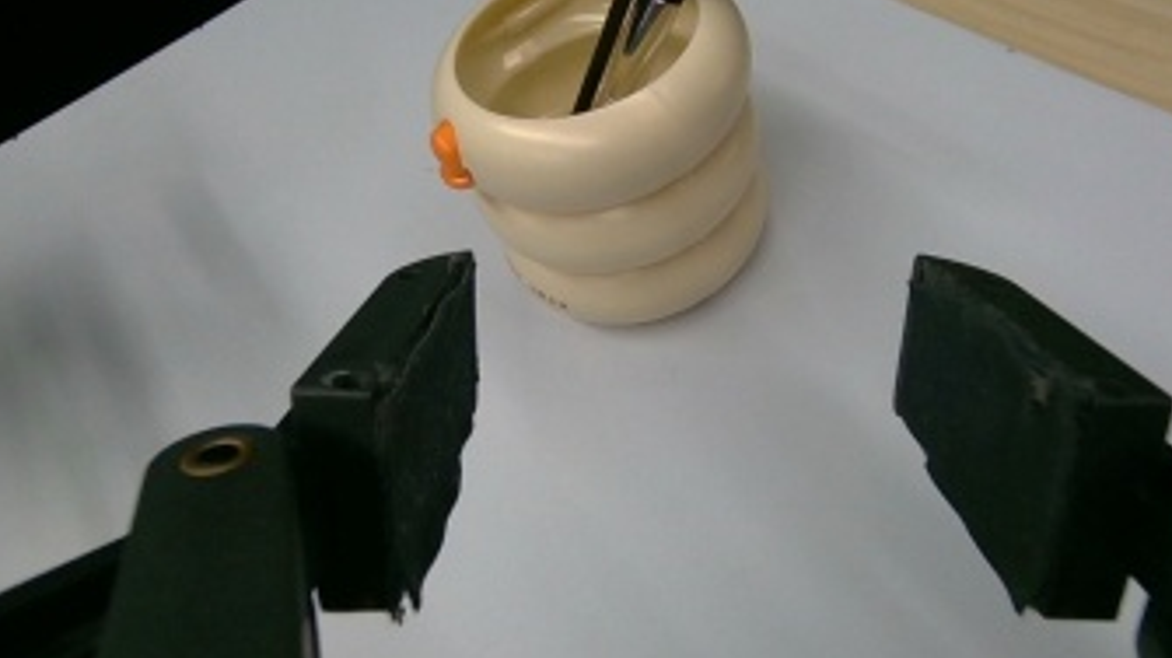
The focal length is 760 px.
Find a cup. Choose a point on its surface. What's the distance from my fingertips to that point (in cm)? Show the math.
Where the fingertips would meet: pixel (674, 293), depth ~ 11.2 cm
Cup: pixel (617, 187), depth ~ 21.5 cm
Forward = object depth - fingertip depth = 21.5 - 11.2 = 10.3 cm
Right of the fingertips ~ -0.8 cm
Down from the fingertips ~ -2.4 cm
Straight-line distance = sqrt(forward**2 + right**2 + down**2) = sqrt(10.3**2 + (-0.8)**2 + (-2.4)**2) = 10.6 cm
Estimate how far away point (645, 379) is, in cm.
26.9
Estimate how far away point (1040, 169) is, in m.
0.283
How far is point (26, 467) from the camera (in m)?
0.315
